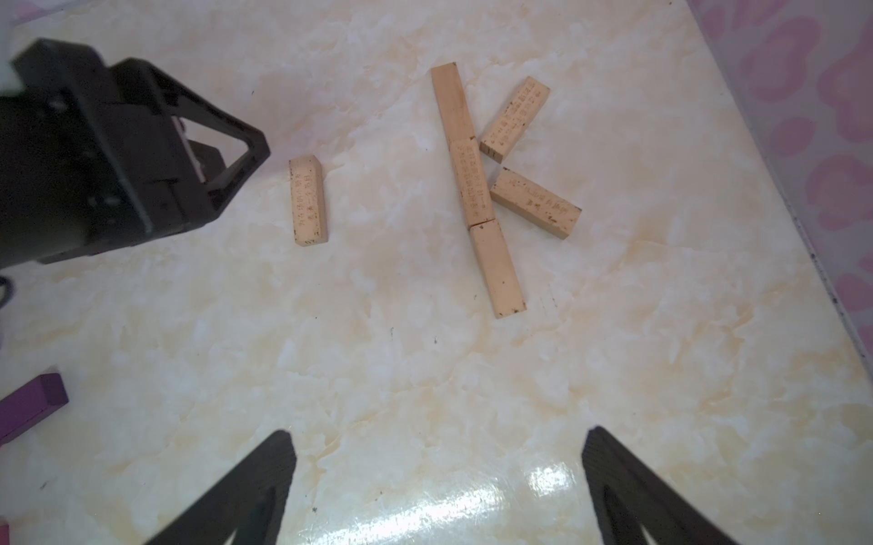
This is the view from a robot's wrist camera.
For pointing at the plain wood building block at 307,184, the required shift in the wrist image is up.
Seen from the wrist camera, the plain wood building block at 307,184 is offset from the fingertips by 11.6 centimeters to the left.
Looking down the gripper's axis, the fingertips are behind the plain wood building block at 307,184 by 21.9 centimeters.
